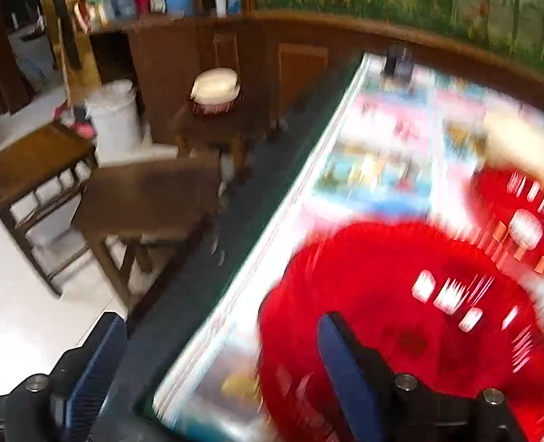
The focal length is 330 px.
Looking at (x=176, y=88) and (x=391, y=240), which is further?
(x=176, y=88)

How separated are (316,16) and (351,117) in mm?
1038

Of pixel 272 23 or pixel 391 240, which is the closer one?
pixel 391 240

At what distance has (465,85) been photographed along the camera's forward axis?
604mm

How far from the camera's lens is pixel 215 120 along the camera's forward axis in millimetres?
1003

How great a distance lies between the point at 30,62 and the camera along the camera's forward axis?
9.188 ft

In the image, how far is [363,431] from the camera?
0.068 meters

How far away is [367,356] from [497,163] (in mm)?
414

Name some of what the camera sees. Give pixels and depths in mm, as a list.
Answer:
- white bucket (111, 120): 1605 mm
- large red plate (422, 349): 196 mm

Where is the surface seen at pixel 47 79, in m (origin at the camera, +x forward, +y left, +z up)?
(3.074, 2.704, 1.813)

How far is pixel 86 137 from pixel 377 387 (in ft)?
3.744

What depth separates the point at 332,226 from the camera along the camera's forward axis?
29.1 centimetres

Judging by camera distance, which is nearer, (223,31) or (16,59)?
(223,31)

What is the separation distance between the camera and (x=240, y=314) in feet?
0.733

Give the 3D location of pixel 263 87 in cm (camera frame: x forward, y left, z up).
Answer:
(151.1, 2.8, 64.9)

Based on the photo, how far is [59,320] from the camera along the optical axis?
3.164 ft

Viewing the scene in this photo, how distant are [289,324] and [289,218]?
13.3 cm

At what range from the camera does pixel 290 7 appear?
4.054 feet
